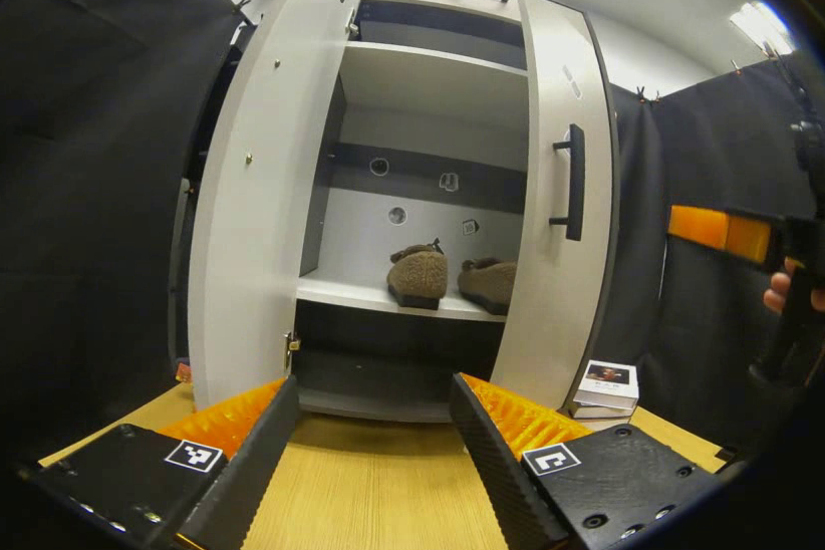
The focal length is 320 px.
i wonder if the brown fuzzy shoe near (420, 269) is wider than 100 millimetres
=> no
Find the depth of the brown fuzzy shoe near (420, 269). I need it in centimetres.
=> 39.7 centimetres, roughly.
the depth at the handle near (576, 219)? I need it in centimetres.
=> 30.9 centimetres, roughly.
